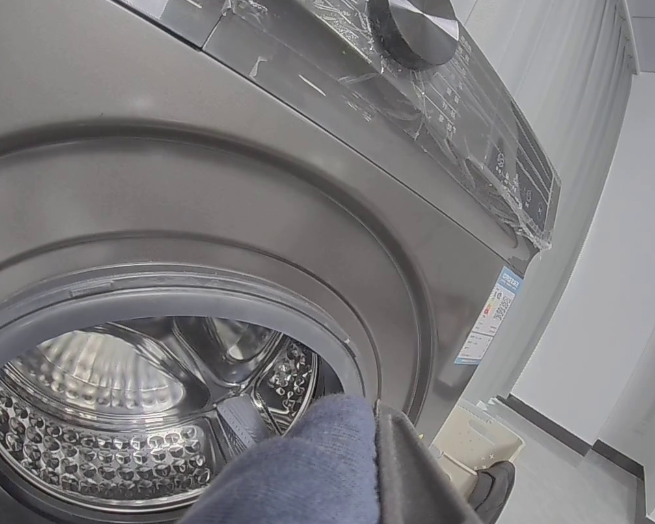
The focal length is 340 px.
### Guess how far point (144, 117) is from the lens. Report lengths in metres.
About 0.120 m.

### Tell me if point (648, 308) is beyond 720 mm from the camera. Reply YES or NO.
YES

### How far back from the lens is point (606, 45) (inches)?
It's about 55.8 in away.

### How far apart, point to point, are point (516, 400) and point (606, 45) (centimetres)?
About 251.2 cm apart.

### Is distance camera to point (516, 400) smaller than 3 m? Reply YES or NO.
YES

